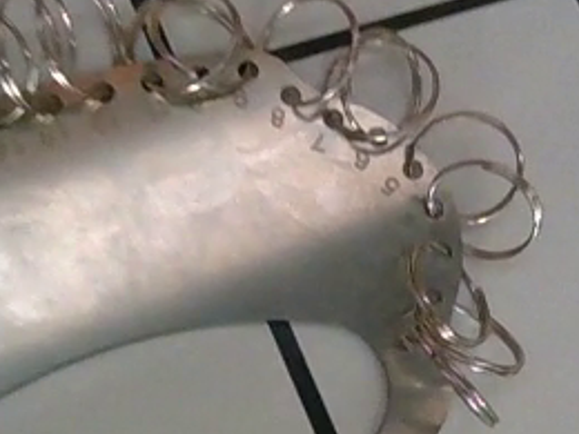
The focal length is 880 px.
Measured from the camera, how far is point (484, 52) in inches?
7.69

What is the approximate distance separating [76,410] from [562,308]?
3.89 inches

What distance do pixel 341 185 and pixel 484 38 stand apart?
0.168 feet

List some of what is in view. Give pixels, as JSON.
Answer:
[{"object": "keyring", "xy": [43, 263]}]

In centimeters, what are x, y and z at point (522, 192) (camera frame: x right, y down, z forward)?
(4.9, -0.5, 18.6)

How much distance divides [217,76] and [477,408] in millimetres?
82

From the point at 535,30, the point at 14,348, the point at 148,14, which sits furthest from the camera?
the point at 535,30

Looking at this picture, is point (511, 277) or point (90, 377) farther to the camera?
point (511, 277)

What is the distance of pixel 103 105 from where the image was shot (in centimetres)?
16.8

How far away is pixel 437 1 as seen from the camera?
19.6cm

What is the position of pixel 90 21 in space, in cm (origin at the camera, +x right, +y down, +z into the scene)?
(-3.9, -3.8, 17.4)

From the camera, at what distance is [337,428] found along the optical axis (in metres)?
0.162

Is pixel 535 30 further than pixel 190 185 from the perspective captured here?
Yes

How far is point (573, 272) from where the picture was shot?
0.184 metres

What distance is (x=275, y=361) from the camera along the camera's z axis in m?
0.163

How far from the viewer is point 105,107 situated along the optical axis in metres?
0.168

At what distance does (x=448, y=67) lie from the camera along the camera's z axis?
0.629ft

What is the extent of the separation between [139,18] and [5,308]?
62 millimetres
